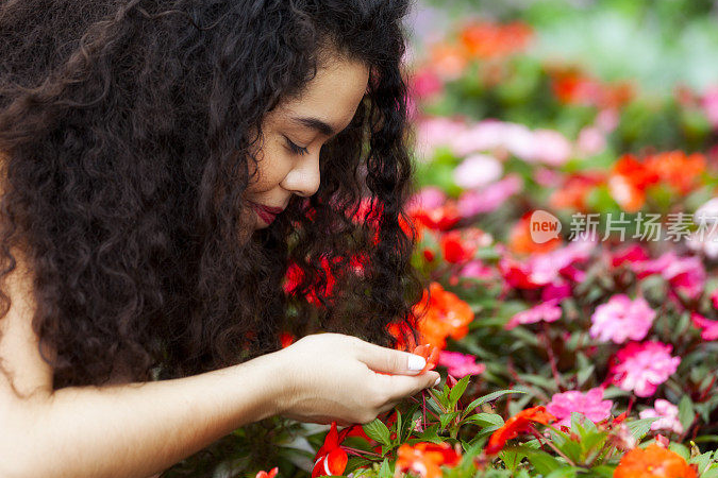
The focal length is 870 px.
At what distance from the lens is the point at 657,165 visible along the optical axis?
3000 millimetres

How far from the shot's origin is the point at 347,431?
5.27 ft

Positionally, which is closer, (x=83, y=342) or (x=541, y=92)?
(x=83, y=342)

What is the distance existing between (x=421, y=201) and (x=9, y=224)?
179 cm

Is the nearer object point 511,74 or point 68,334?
point 68,334

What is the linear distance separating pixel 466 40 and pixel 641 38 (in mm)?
1318

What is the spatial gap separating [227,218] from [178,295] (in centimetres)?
20

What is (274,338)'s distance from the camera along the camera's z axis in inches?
75.9

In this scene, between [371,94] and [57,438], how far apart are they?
0.94 meters

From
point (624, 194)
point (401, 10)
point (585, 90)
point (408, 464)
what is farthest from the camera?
point (585, 90)

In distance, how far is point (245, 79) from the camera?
147 centimetres

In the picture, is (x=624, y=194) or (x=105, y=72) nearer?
(x=105, y=72)

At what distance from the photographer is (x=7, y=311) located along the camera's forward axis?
50.4 inches

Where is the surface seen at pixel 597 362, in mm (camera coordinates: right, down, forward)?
(564, 293, 2083)

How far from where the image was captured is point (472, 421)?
1.51 m

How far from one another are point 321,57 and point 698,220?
5.19 feet

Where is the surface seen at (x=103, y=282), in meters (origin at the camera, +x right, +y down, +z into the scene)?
(-0.41, 0.07, 1.41)

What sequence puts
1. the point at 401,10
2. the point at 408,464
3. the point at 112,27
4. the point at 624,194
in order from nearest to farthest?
1. the point at 408,464
2. the point at 112,27
3. the point at 401,10
4. the point at 624,194

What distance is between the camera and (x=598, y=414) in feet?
5.35

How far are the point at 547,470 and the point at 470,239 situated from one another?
3.68 ft

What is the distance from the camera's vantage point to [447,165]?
3372 mm

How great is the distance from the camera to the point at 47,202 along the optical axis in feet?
4.46

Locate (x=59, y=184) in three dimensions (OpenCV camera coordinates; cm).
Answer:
(-49, -9, 140)
